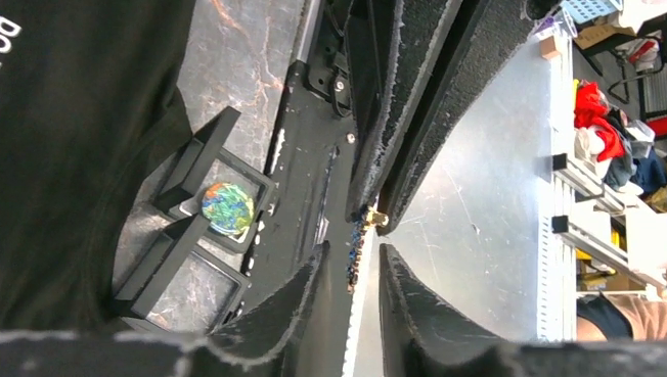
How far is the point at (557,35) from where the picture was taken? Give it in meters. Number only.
0.772
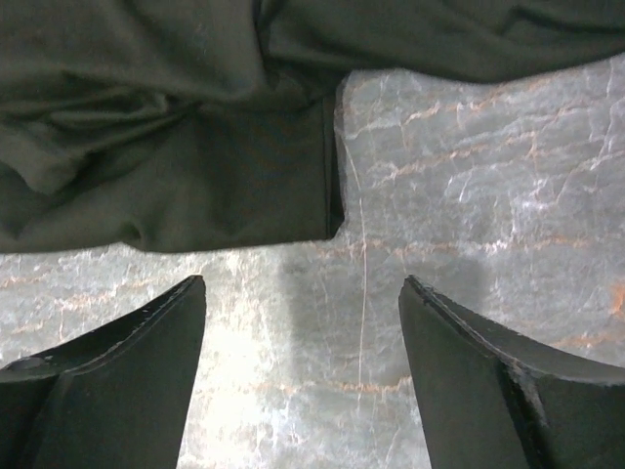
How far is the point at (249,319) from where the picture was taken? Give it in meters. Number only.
0.197
